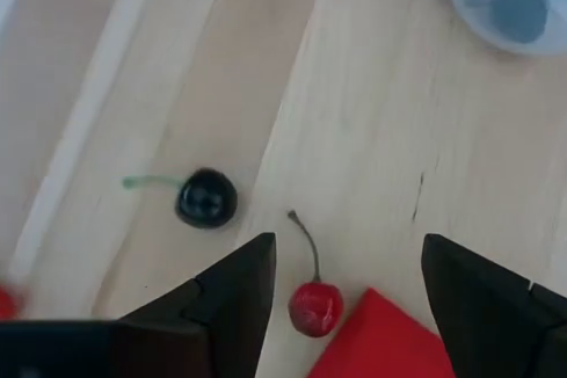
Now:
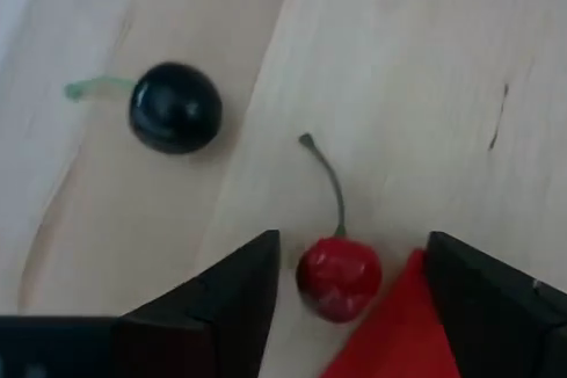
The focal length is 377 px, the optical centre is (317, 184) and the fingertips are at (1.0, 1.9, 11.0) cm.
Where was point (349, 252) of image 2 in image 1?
[322, 291]
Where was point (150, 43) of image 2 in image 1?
[183, 148]
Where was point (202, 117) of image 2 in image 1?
[223, 205]
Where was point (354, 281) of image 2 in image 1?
[326, 310]
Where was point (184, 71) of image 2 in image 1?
[214, 176]
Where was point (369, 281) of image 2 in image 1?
[336, 309]
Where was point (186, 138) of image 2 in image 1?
[212, 219]
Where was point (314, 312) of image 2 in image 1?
[300, 331]
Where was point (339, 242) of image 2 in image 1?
[315, 285]
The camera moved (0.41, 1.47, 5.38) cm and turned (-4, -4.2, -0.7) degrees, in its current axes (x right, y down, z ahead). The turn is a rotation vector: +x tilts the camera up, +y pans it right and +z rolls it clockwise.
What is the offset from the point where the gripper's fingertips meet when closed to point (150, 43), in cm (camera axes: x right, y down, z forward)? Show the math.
Match in image 1: (183, 148)
Lens distortion: small
Without the rotation = (183, 148) rotated by (4, 4.2, 0.7) degrees = (213, 121)
Shift in y = 121 − 43 = 78 px
Pixels from centre = 121 − 184 = -63 px
Depth = (focal length × move down − pixels from centre × move ahead) / shift = (377 × 1.47 − (-63) × 5.38) / 78 = (554.19 − (-338.94)) / 78 = 893.13 / 78 = 11.5 cm
Right of the camera = (x − centre x) × depth / focal length = (150 − 317) × 11.5 / 377 = -5.1 cm
Down from the camera = (y − centre y) × depth / focal length = (43 − 184) × 11.5 / 377 = -4.3 cm
Offset = (right, down, depth) − fingertips = (-5.1, -4.3, 11.5) − (1.0, 1.9, 11.0) = (-6.1, -6.2, 0.5) cm
Between the fingers? no
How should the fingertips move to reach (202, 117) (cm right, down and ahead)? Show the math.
Match in image 1: (223, 205)
Lens distortion: small
Without the rotation = (223, 205) rotated by (4, 4.2, 0.7) degrees = (252, 178)
Shift in y = 178 − 117 = 61 px
Pixels from centre = 178 − 184 = -6 px
Depth = (focal length × move down − pixels from centre × move ahead) / shift = (377 × 1.47 − (-6) × 5.38) / 61 = (554.19 − (-32.28)) / 61 = 586.47 / 61 = 9.6 cm
Right of the camera = (x − centre x) × depth / focal length = (202 − 317) × 9.6 / 377 = -2.9 cm
Down from the camera = (y − centre y) × depth / focal length = (117 − 184) × 9.6 / 377 = -1.7 cm
Offset = (right, down, depth) − fingertips = (-2.9, -1.7, 9.6) − (1.0, 1.9, 11.0) = (-3.9, -3.6, -1.4) cm
Between the fingers? no
